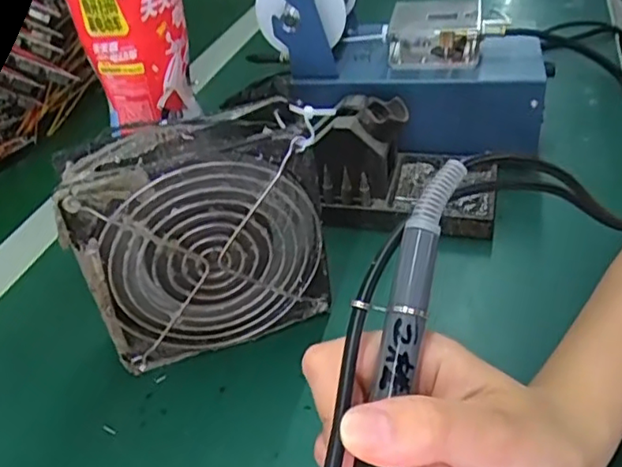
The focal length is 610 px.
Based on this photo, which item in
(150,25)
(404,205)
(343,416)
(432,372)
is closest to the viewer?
(343,416)

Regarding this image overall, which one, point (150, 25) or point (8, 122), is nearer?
point (150, 25)

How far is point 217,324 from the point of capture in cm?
33.2

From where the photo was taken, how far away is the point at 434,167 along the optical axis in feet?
1.49

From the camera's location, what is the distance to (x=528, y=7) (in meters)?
0.81

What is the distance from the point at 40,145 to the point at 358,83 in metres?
0.34

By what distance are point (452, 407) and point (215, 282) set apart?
0.16 meters

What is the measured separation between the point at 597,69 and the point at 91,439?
45.6 centimetres

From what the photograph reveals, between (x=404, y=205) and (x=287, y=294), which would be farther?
(x=404, y=205)

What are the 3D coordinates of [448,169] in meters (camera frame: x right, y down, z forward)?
(0.051, -0.024, 0.228)

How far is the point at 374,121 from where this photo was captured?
39.1 cm

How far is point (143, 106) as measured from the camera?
1.234 ft

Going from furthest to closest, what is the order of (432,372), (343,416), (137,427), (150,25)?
(150,25)
(137,427)
(432,372)
(343,416)

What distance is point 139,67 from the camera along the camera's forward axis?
35.8 cm

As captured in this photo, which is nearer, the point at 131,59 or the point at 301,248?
the point at 301,248

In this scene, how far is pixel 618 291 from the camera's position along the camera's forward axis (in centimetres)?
28.4

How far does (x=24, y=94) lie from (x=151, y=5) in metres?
0.33

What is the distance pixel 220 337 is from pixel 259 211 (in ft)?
0.27

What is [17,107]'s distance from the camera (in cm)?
61.1

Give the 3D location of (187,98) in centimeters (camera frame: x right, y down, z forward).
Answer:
(-7.9, -8.6, 39.1)

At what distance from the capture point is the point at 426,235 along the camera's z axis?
0.706 ft

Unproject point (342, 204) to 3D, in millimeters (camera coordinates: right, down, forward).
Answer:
(22, -20, 416)

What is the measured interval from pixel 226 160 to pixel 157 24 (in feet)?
0.40
